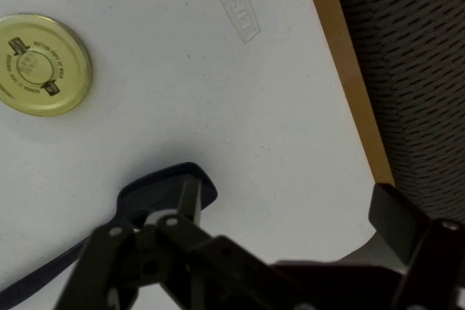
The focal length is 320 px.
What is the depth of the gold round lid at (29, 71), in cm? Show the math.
Real size ≈ 6.8 cm
Edges: (12, 107), (56, 21)
Size in the image = sqrt((56 - 12)^2 + (107 - 21)^2) = 97 px
Depth = focal length * real size / size in the image = 320 * 6.8 / 97 = 22.4 cm
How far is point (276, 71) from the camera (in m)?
0.27
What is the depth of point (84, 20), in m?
0.22
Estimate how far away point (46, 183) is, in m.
0.26
